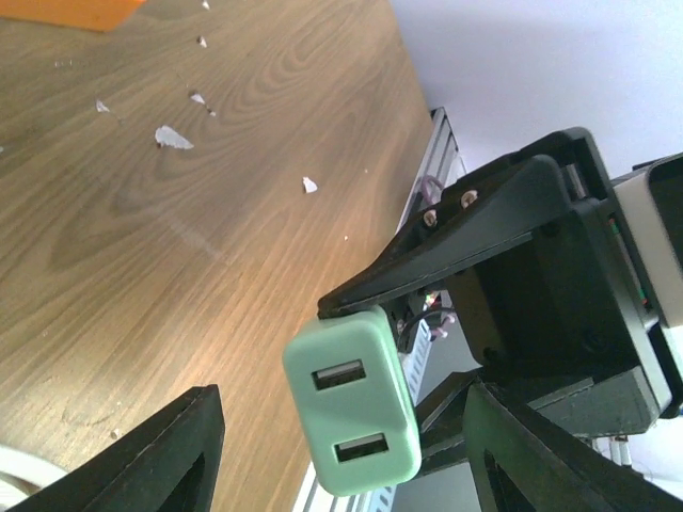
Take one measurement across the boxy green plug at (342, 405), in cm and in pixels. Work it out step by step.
Physical span ≈ 2.7 cm
Opposite edges: (300, 418), (406, 387)
Apparent span = √((406 − 300)² + (418 − 387)²) = 110 px
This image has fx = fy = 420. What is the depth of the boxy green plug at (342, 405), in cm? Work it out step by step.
Depth = focal length × physical span ÷ apparent span = 420 × 2.7 ÷ 110 = 10.3 cm
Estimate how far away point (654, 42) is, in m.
0.499
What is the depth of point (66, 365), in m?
0.164
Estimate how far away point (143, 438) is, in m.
0.070
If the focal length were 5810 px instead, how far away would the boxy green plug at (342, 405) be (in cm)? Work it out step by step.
Depth = focal length × physical span ÷ apparent span = 5810 × 2.7 ÷ 110 = 142.6 cm
